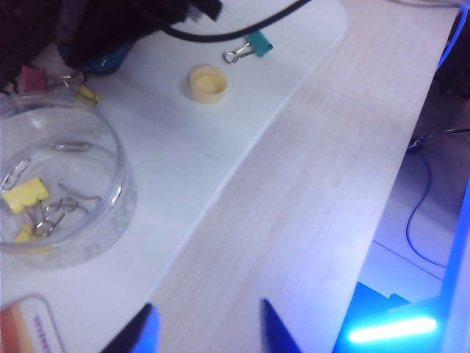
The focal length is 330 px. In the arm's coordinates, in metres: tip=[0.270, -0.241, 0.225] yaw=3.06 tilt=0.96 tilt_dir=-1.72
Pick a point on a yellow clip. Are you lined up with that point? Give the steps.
Yellow clip: at (23, 196)
Going straight down, the gripper lands at: (203, 330)
Offset right in the picture ≈ -0.135 m
Offset up in the picture ≈ 0.083 m
Picture right, in the arm's axes = (cos(yaw), sin(yaw)) = (cos(3.06), sin(3.06)) = (-0.997, 0.082)
Picture up, in the arm's axes = (-sin(yaw), cos(yaw)) = (-0.082, -0.997)
Move = offset right × picture right + offset up × picture up = -0.135 × (-0.997, 0.082) + 0.083 × (-0.082, -0.997) = (0.128, -0.094) m
Target = tip + move = (0.270, -0.241) + (0.128, -0.094) = (0.398, -0.335) m
Distance to move = √(0.128² + (-0.094)²) = 0.159 m
Lined up (within 0.02 m)? 0.159 ≥ 0.02, so no
